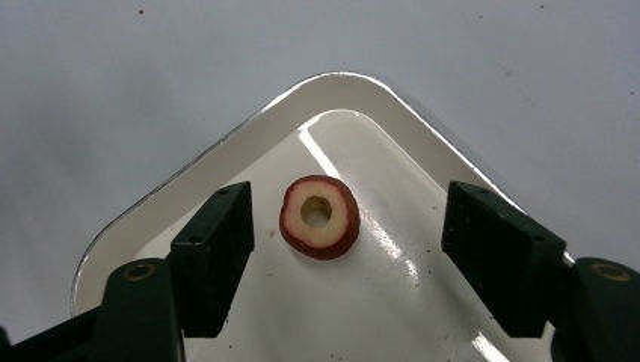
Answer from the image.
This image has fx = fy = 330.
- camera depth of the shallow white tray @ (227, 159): 5.6 inches
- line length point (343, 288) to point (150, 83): 5.8 inches
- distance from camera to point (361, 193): 5.4 inches
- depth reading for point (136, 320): 2.0 inches
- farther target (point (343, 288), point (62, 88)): Point (62, 88)
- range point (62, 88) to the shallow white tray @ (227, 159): 4.8 inches
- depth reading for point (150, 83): 7.0 inches
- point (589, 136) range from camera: 5.2 inches
